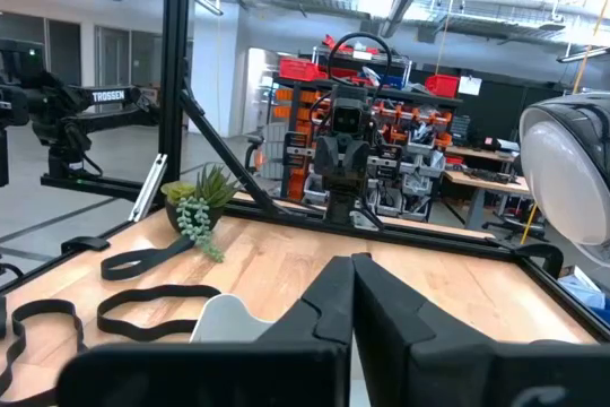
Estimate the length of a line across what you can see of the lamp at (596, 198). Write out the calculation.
Physical size ≈ 11.7 cm
Endpoints: (596, 93), (596, 261)
Apparent size = 261 − 93 = 168 px
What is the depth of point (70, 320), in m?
0.38
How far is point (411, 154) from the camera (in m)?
2.28
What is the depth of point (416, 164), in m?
2.23
